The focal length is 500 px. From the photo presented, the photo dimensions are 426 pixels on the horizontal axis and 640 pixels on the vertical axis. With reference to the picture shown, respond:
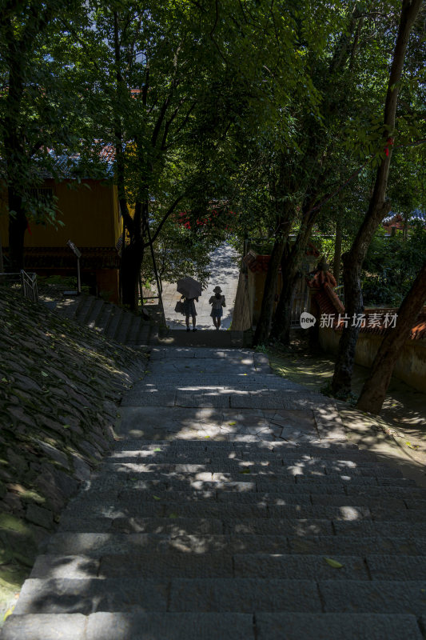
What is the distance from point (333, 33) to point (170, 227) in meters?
11.8

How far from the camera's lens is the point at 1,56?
26.6 ft

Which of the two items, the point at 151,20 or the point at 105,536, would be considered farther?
the point at 151,20

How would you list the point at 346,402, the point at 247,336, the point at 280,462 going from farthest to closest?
1. the point at 247,336
2. the point at 346,402
3. the point at 280,462

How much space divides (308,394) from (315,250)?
1013 cm

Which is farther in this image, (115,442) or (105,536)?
(115,442)

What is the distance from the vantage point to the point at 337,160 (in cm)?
1260

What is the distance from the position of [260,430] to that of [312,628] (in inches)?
178

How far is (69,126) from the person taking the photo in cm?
980

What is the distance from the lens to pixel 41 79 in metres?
8.48

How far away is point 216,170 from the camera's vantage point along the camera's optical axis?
12219mm

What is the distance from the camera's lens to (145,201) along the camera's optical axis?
16516mm

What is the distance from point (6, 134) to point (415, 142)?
281 inches

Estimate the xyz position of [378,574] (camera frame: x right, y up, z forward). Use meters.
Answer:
(0.94, -1.44, 2.82)

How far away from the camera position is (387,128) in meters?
7.54

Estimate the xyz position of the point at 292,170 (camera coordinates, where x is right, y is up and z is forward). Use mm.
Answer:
(1933, 3662, 12164)

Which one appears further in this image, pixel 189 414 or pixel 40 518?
pixel 189 414

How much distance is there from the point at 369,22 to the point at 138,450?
38.5 ft

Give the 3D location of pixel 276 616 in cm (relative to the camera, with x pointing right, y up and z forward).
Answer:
(29, -134, 226)

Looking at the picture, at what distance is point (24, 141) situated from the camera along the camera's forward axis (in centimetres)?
1139

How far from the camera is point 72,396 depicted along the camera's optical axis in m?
6.37

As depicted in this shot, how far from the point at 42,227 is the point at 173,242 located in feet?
17.4

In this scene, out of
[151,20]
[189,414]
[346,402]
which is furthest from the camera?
[151,20]
